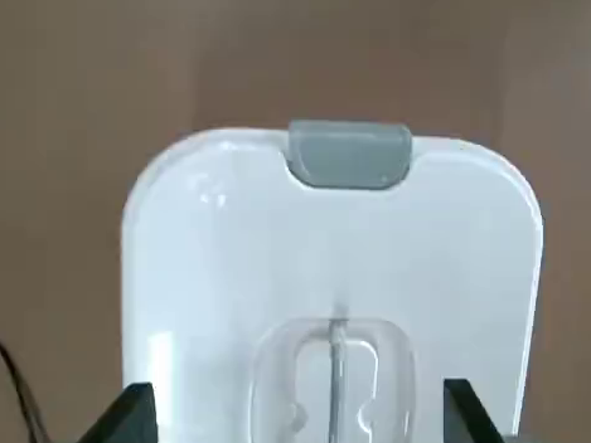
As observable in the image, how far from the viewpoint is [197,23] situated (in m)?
0.33

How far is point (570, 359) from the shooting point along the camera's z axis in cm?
42.5

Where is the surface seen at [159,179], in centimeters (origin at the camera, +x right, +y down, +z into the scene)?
(-6.8, -2.1, 25.0)

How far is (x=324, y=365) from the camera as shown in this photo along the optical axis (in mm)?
276

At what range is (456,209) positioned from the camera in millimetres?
259

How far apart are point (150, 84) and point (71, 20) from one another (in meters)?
0.06

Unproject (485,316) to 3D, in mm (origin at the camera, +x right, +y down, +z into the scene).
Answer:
(109, 55, 274)

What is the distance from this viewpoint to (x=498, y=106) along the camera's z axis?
364mm

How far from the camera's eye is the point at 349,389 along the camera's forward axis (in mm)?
280

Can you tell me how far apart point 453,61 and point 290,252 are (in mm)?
202

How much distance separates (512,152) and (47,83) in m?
0.34

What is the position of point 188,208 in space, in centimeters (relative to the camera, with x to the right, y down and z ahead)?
(-5.4, -0.7, 25.3)

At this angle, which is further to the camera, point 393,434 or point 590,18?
point 590,18

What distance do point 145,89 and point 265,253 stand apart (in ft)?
0.51

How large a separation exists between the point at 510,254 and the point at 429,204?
0.189 feet

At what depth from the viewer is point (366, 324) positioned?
273 millimetres

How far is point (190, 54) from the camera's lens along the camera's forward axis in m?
0.33

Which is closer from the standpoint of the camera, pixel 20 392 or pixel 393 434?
pixel 393 434

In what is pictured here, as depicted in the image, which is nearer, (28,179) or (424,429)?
(424,429)

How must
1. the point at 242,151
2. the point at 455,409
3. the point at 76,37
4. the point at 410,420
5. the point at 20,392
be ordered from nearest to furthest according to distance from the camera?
the point at 455,409 → the point at 242,151 → the point at 410,420 → the point at 76,37 → the point at 20,392

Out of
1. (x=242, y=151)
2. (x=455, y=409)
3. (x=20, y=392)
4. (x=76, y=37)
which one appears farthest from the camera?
(x=20, y=392)

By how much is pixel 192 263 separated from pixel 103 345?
0.570ft

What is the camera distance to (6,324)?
381 mm
